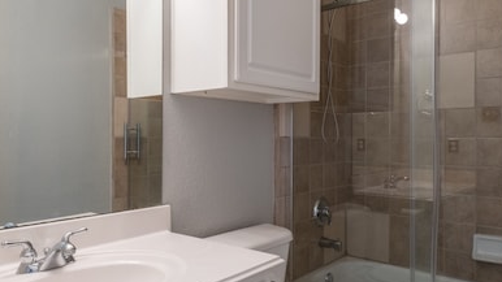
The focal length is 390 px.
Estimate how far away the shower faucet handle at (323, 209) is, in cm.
229.9
